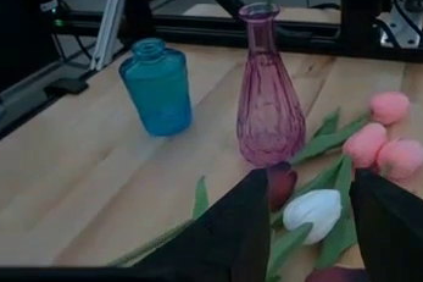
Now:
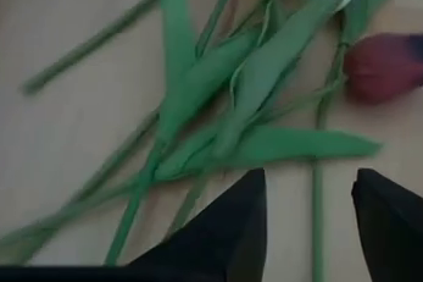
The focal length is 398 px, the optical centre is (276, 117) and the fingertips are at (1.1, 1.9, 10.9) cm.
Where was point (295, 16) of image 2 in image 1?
[271, 245]
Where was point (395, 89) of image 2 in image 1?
out of view
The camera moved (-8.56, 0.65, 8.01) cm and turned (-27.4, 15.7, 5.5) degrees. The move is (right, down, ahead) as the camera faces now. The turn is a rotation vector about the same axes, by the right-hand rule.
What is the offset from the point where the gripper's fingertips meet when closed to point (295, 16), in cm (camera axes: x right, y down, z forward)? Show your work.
Match in image 1: (271, 245)
Lens distortion: small
Without the rotation = (271, 245) rotated by (27.4, -15.7, -5.5) degrees = (162, 55)
Disparity in x = 162 - 295 = -133 px
Pixels from centre = 162 - 276 = -114 px
Depth = (focal length · move right - pixels from centre · move ahead) / disparity = (398 · (-8.56) - (-114) · 8.01) / (-133) = (-3406.88 - (-913.14)) / (-133) = -2493.74 / (-133) = 18.7 cm
Right of the camera = (x - centre x) · depth / focal length = (295 - 276) · 18.7 / 398 = 0.9 cm
Down from the camera = (y - centre y) · depth / focal length = (16 - 117) · 18.7 / 398 = -4.7 cm
Offset = (right, down, depth) - fingertips = (0.9, -4.7, 18.7) - (1.1, 1.9, 10.9) = (-0.2, -6.6, 7.8) cm
Between the fingers? no
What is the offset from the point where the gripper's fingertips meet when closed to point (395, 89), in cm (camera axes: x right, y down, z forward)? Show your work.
Match in image 1: out of view, so can't triangulate
Depth ≈ 19.0 cm
Right of the camera = (x - centre x) · depth / focal length = (395 - 276) · 19.0 / 398 = 5.7 cm
Down from the camera = (y - centre y) · depth / focal length = (89 - 117) · 19.0 / 398 = -1.3 cm
Offset = (right, down, depth) - fingertips = (5.7, -1.3, 19.0) - (1.1, 1.9, 10.9) = (4.6, -3.2, 8.1) cm
Between the fingers? no
